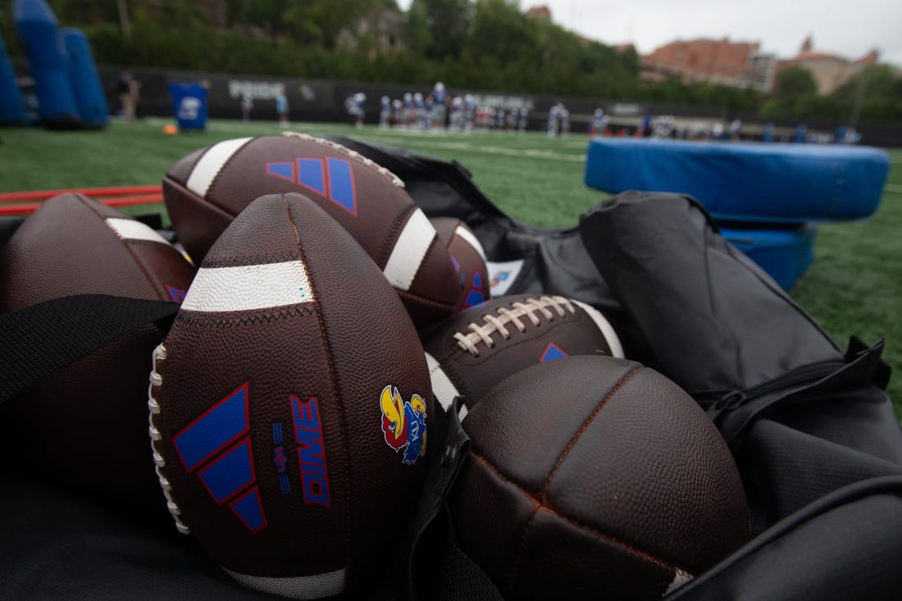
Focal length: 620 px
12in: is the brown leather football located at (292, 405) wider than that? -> no
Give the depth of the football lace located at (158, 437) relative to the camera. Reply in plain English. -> That's 14.9in.
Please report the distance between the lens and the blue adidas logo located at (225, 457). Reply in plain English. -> Roughly 14.2in.
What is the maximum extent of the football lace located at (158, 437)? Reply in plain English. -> Somewhere around 4.5in.
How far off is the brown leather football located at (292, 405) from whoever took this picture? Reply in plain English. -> Roughly 14.1in from the viewpoint.
